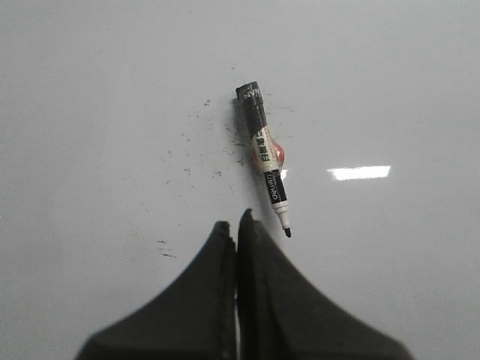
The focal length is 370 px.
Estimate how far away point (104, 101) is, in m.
0.352
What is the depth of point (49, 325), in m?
0.337
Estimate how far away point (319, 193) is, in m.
0.344
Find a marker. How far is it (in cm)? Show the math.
Pixel: (249, 95)
Endpoints: (245, 85), (290, 232)
Apparent size = √((290 − 245)² + (232 − 85)²) = 154 px
Actual size ≈ 13.7 cm
Distance = focal length × actual size / apparent size = 370 × 13.7 / 154 = 32.9 cm
